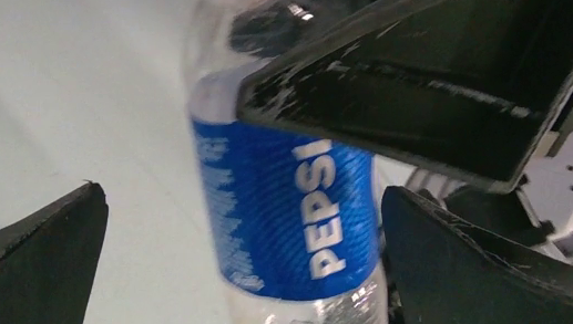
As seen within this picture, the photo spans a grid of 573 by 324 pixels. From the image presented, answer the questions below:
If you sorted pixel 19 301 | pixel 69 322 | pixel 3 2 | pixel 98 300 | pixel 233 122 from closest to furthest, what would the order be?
pixel 19 301, pixel 69 322, pixel 233 122, pixel 98 300, pixel 3 2

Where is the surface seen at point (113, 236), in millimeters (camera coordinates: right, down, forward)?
(-131, 56, 353)

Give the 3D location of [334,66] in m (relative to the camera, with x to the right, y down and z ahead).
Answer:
(0.012, -0.025, 0.124)

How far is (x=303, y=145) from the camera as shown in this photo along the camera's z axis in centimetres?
14.4

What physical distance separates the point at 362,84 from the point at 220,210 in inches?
2.56

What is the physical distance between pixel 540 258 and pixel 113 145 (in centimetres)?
35.2

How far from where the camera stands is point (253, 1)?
0.535 feet

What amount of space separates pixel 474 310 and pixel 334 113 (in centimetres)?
6.1

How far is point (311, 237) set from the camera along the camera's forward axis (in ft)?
0.516

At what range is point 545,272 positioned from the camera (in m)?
0.084

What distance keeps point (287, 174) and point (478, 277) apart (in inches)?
2.72

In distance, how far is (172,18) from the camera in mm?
502

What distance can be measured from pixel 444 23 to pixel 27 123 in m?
0.331

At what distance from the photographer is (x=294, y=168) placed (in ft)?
0.481

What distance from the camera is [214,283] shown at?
39.0 centimetres

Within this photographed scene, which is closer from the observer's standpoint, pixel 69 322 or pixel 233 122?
pixel 69 322

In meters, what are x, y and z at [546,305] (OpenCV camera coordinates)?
(0.036, 0.020, 0.070)

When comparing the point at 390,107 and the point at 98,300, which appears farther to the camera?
the point at 98,300

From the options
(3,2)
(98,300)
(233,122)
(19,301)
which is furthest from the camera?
(3,2)

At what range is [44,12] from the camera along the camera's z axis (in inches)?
15.90

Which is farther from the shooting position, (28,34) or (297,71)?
(28,34)

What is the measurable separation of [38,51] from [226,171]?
0.316m

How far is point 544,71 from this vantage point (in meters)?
0.123
